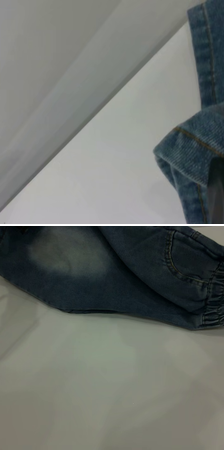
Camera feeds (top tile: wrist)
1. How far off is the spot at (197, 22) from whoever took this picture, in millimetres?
Maybe 244mm.
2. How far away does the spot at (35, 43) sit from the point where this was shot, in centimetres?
It's 29.3cm away.
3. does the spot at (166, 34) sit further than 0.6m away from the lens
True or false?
false
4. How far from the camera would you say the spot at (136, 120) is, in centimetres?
Around 29.8cm.
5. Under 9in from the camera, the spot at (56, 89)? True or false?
false
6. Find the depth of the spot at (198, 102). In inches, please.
I'd estimate 10.2in.
